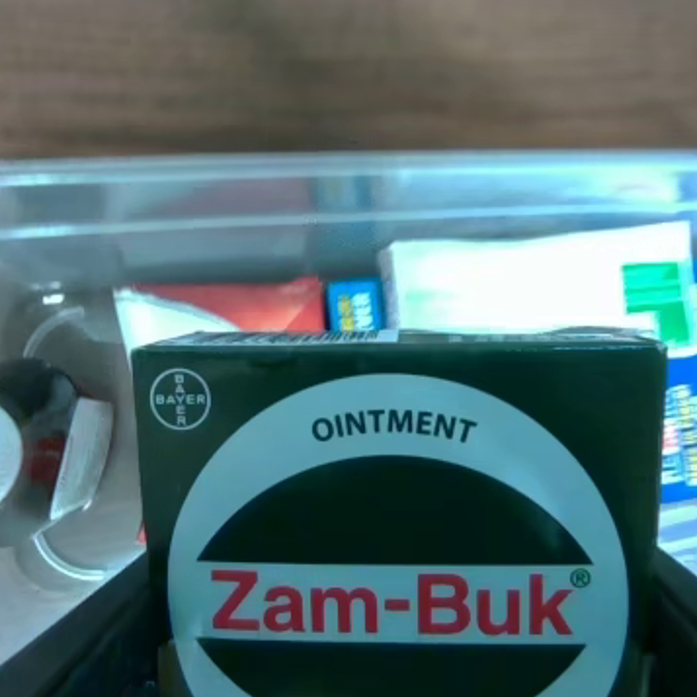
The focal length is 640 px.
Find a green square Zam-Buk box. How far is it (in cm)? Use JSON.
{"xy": [401, 479], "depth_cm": 7.4}
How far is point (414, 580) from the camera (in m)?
0.075
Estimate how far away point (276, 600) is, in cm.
7.6
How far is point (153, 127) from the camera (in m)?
0.254
